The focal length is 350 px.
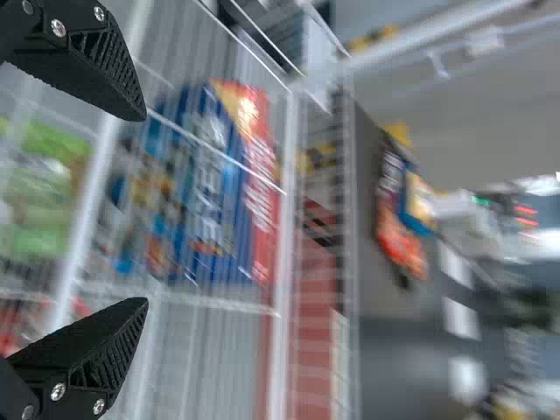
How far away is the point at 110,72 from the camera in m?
0.129

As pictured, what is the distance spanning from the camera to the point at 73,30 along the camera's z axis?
0.111 metres

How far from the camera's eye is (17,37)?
0.094 meters

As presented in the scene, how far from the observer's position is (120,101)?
14.3 centimetres
